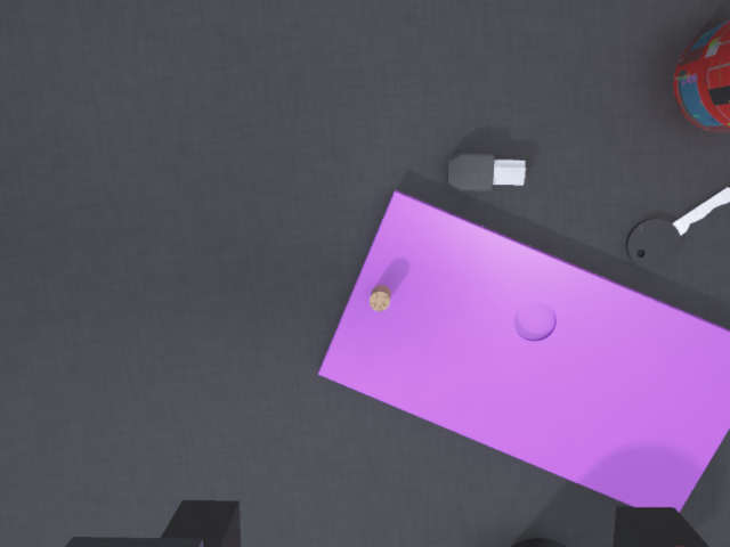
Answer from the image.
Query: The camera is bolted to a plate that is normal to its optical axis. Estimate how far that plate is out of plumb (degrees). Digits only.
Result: 78
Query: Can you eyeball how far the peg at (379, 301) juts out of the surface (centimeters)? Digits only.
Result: 1.5
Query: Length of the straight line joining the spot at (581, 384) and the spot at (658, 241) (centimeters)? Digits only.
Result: 8.1
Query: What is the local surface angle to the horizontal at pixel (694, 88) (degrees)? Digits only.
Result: 89
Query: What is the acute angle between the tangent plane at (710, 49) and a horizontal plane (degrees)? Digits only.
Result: 89
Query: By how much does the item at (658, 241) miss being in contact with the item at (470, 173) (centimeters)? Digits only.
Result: 6.0
